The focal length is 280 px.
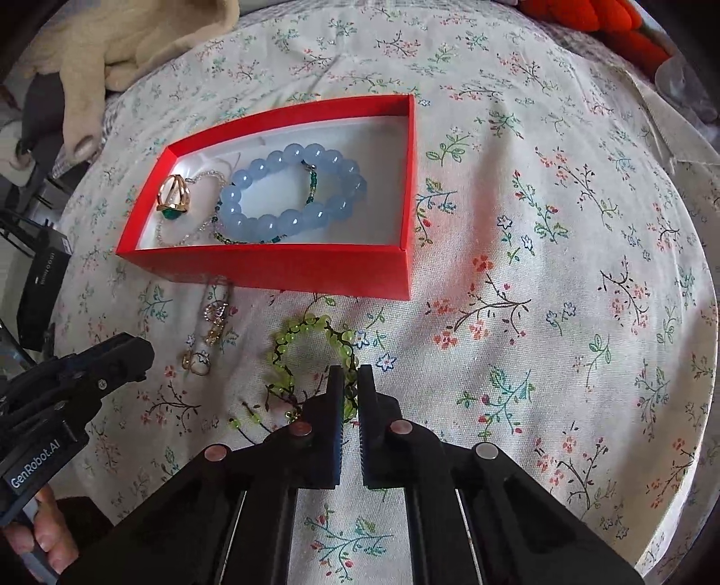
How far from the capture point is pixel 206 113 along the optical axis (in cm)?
25.0

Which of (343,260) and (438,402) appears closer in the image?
(343,260)

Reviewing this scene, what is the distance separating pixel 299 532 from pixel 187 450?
0.299ft

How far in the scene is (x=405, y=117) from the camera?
0.392 feet

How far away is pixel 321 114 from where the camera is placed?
128mm

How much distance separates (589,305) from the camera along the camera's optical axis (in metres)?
0.120

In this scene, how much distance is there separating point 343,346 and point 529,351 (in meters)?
0.100

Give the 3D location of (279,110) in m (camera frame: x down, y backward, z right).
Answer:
(-0.112, -0.127, -0.042)

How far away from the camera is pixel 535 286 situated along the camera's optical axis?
5.18 inches

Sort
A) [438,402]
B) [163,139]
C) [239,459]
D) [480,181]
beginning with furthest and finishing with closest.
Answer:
1. [163,139]
2. [480,181]
3. [438,402]
4. [239,459]

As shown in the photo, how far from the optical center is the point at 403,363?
0.442 feet

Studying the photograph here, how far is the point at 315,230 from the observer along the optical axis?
4.71 inches

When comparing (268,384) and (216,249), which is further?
(268,384)

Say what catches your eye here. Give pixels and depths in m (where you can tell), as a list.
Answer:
- red box [269,269]: 0.122 m
- green bead bracelet [288,341]
- blue bead bracelet [293,193]

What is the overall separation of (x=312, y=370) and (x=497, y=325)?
0.328ft

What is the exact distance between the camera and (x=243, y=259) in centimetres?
11.4

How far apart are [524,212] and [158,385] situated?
27.4cm

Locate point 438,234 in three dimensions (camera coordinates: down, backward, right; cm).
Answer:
(-4.0, -15.0, 4.9)
